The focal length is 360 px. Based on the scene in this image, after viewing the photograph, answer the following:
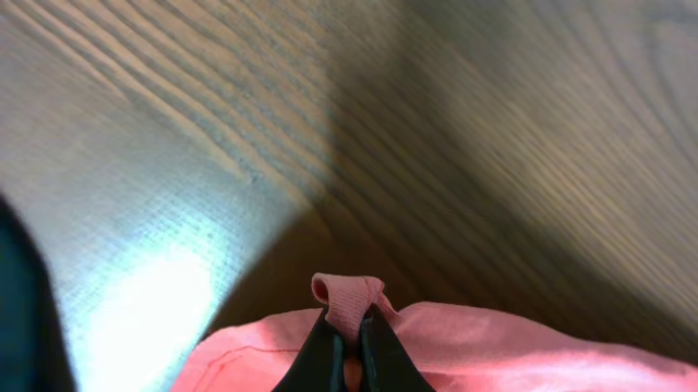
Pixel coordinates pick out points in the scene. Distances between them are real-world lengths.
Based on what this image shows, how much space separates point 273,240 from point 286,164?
4.6 centimetres

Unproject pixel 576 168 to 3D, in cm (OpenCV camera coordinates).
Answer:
(15.8, -2.0, 24.7)

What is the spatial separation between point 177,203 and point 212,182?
0.023m

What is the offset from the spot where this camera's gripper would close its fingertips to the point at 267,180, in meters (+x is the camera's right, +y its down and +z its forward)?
(-0.049, -0.043, 0.115)

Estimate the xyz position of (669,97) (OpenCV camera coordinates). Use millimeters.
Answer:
(230, -71, 254)

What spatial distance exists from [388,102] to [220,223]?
4.89 inches

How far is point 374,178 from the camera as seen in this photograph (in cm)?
22.2

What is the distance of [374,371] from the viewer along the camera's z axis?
0.197ft

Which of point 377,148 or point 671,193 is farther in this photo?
point 671,193

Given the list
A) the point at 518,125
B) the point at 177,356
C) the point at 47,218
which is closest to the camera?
the point at 47,218

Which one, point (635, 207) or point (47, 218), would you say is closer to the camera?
point (47, 218)

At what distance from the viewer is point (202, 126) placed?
0.656 ft

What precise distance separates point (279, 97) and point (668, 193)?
292 mm

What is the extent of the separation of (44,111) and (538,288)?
0.324 meters

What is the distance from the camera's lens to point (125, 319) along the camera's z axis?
20.5 centimetres

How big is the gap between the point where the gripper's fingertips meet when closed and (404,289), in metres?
0.147

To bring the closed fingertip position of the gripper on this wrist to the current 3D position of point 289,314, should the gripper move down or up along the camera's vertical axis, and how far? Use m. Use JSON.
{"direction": "down", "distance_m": 0.040}

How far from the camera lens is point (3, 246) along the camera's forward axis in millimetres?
180

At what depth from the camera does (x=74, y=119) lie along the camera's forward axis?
188mm

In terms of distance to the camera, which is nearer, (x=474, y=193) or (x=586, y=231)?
(x=474, y=193)

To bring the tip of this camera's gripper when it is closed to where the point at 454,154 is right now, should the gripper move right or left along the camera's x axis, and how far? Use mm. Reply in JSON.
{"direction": "right", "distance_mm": 67}

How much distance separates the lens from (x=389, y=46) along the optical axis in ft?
0.700

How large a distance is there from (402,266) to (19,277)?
0.213 meters

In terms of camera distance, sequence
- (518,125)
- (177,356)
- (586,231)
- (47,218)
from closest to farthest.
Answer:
(47,218) → (177,356) → (518,125) → (586,231)

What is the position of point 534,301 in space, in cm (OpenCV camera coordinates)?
(13.3, 7.6, 25.5)

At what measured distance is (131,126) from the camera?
0.193 meters

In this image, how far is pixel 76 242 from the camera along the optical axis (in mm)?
195
